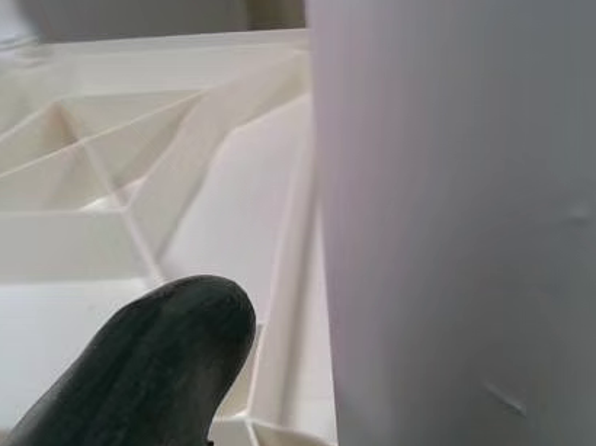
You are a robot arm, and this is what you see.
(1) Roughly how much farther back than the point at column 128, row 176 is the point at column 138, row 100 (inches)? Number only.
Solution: 3.8
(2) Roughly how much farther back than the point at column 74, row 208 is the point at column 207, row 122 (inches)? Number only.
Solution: 3.7
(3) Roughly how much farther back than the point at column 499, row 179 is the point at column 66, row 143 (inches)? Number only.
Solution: 13.2
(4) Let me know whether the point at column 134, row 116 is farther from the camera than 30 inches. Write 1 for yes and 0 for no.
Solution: 0
